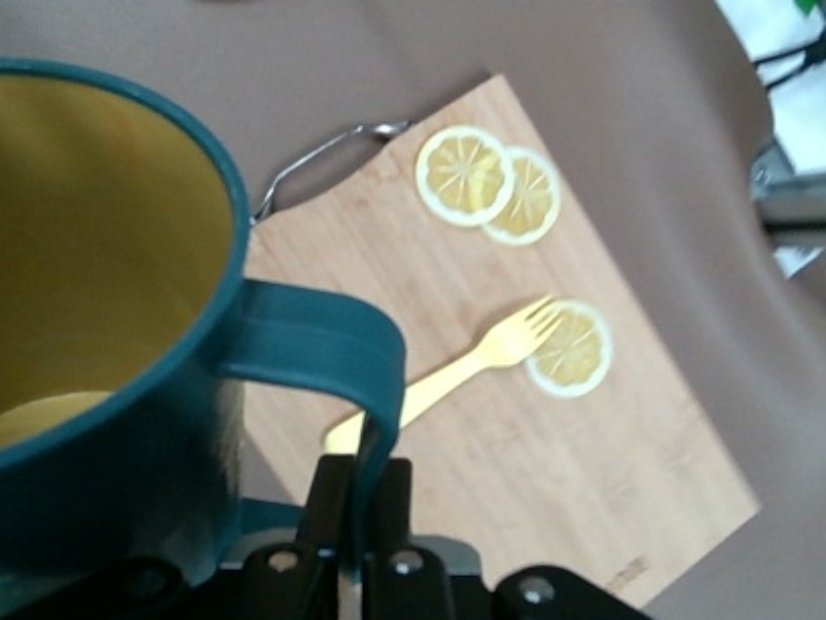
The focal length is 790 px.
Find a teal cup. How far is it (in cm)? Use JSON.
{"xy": [17, 323], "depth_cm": 16.8}
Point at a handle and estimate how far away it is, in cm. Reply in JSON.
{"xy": [328, 343], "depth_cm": 12.1}
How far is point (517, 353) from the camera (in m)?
0.464
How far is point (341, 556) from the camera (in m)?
0.137
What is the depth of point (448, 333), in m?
0.464
